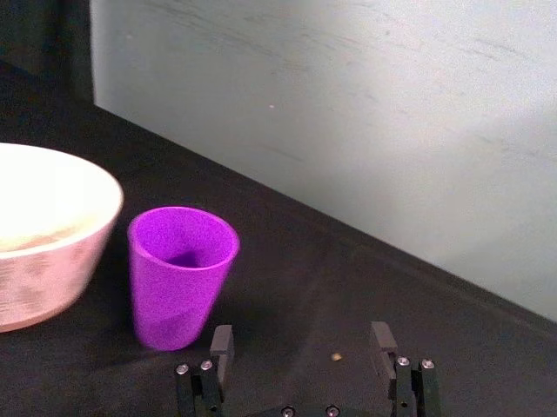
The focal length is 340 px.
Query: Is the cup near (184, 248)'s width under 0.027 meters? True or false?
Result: false
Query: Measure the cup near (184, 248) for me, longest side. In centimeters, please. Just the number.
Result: 9.3
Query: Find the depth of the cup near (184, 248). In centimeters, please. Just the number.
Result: 24.5
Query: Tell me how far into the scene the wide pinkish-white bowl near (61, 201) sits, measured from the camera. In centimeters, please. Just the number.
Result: 26.7
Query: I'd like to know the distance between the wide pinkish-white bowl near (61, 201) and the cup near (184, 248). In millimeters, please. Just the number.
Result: 111
